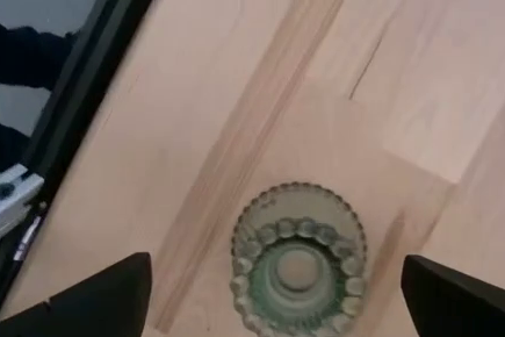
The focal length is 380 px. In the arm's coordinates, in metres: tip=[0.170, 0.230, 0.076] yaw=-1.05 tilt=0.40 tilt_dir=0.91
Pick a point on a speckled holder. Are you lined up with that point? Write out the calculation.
Speckled holder: pixel (305, 245)
Where the gripper would land: (290, 255)
Gap right in the picture ≈ 0.006 m
Gap up in the picture ≈ 0.003 m
Picture right, in the arm's axes = (cos(yaw), sin(yaw)) = (cos(-1.05), sin(-1.05)) = (0.498, -0.867)
Picture up, in the arm's axes = (-sin(yaw), cos(yaw)) = (0.867, 0.498)
Move = gap right × picture right + gap up × picture up = 0.006 × (0.498, -0.867) + 0.003 × (0.867, 0.498) = (0.006, -0.004) m
New position = tip + move = (0.170, 0.230) + (0.006, -0.004) = (0.176, 0.226) m
Distance to move = √(0.006² + (-0.004)²) = 0.007 m
Lined up (within 0.02 m)? 0.007 < 0.02, so yes
